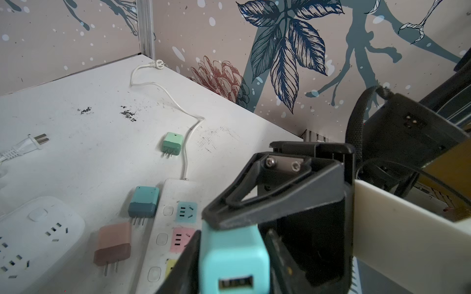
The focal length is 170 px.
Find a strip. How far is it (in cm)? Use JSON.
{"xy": [157, 254], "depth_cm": 24.3}
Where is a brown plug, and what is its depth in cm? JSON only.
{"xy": [113, 244], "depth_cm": 23.8}
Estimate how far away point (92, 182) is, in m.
0.308
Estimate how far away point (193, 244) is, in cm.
8.0
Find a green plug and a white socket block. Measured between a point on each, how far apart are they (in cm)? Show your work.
Green plug: pixel (172, 142), depth ≈ 38.7 cm
White socket block: pixel (38, 229), depth ≈ 22.3 cm
Offset in the image plane ≈ 16.3 cm
Depth offset = 38.7 − 22.3 = 16.4 cm
Total distance = √(offset in the image plane² + depth offset²) = √(16.3² + 16.4²) = 23.1 cm
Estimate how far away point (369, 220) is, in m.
0.104
